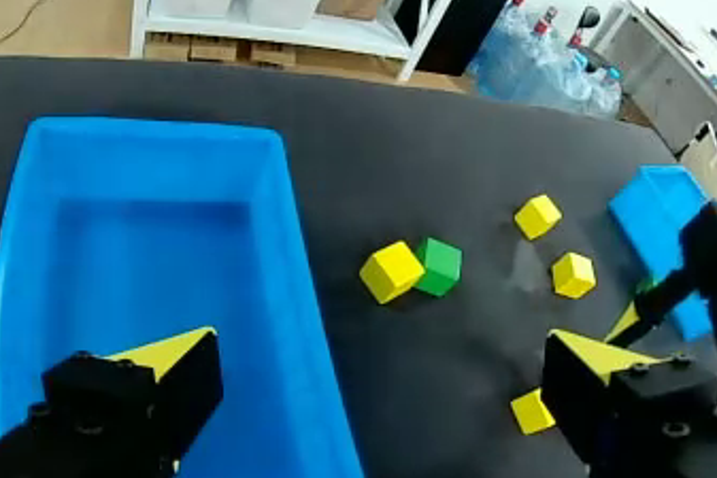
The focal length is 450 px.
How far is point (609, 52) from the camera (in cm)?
287.0
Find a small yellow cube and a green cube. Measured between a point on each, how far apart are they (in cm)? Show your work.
Small yellow cube: pixel (575, 275), depth ≈ 38.2 cm
Green cube: pixel (441, 260), depth ≈ 33.5 cm
Offset in the image plane ≈ 13.8 cm
Depth offset = 38.2 - 33.5 = 4.7 cm
Distance = sqrt(offset in the image plane^2 + depth offset^2) = sqrt(13.8^2 + 4.7^2) = 14.6 cm
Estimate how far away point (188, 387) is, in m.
0.090
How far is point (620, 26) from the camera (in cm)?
263.9
